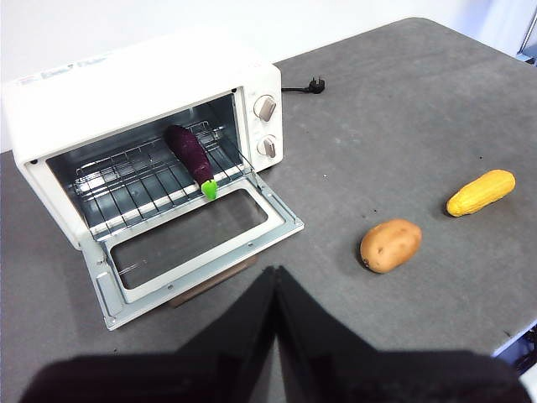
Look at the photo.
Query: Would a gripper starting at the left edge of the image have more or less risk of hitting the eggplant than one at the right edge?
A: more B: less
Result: A
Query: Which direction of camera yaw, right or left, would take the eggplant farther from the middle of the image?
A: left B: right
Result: B
